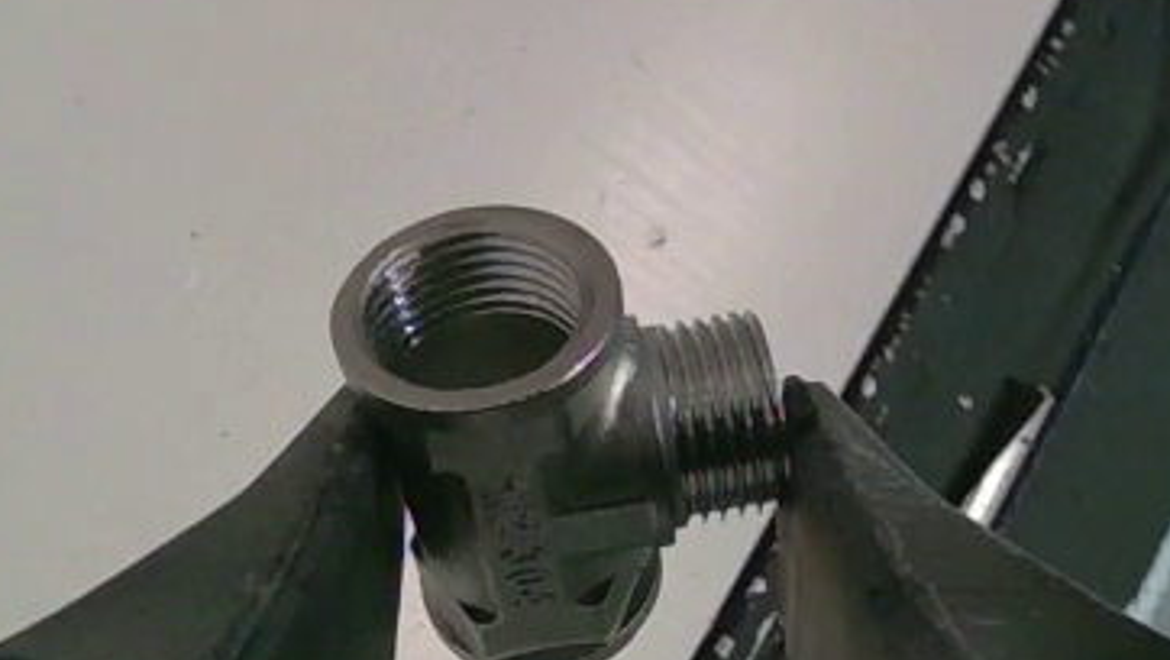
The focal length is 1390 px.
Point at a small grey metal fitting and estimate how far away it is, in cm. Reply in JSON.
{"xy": [580, 422], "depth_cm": 12.1}
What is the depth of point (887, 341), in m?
0.390
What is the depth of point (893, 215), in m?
0.392
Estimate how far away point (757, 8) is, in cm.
37.5
